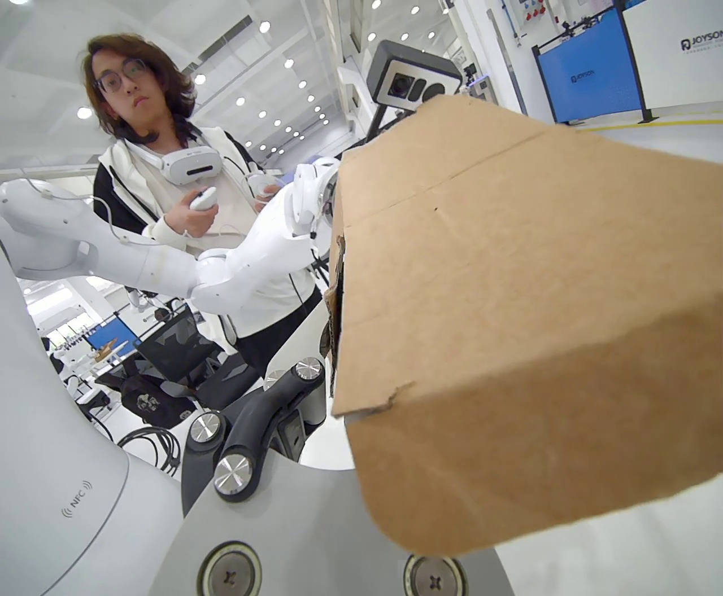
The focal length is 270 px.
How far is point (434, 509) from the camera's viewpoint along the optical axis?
0.150 feet

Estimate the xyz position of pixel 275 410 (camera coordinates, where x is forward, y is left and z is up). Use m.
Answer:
(0.077, 0.019, -0.032)

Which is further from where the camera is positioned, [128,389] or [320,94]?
[320,94]

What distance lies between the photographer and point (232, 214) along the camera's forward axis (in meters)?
0.728

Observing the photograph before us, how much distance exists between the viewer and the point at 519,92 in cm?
278.0

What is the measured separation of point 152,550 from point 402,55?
0.539 meters

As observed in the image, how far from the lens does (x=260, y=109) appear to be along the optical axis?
4555mm

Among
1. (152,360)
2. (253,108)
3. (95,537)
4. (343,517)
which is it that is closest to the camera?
(343,517)

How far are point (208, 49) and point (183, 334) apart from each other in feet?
14.387

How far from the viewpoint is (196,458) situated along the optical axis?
6.9 centimetres

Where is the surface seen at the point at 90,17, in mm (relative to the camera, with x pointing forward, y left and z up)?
(2412, 2529, 2861)

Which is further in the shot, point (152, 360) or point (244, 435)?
point (152, 360)

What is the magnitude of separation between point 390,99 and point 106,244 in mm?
488

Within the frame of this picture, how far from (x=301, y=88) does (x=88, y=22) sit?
2908 millimetres

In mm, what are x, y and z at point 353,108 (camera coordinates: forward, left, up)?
(4500, -206, 3207)

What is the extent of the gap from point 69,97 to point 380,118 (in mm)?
5033

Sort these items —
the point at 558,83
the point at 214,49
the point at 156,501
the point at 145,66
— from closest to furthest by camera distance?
the point at 156,501 → the point at 145,66 → the point at 558,83 → the point at 214,49

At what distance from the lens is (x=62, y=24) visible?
2303 millimetres

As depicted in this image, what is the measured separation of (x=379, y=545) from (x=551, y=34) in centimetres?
428.3

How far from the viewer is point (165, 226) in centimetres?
58.0

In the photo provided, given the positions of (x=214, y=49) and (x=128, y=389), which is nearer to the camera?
(x=128, y=389)

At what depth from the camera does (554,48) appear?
2286 mm

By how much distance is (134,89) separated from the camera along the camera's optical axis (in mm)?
585
